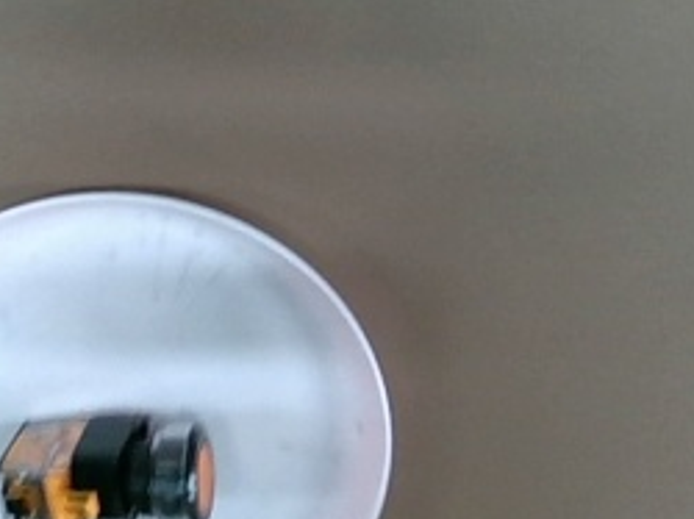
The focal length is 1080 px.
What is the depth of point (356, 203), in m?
0.351
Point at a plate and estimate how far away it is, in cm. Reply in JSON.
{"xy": [95, 303], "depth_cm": 36.2}
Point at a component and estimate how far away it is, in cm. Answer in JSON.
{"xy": [70, 473], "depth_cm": 34.8}
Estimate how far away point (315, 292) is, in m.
0.349
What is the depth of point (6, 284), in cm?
35.9
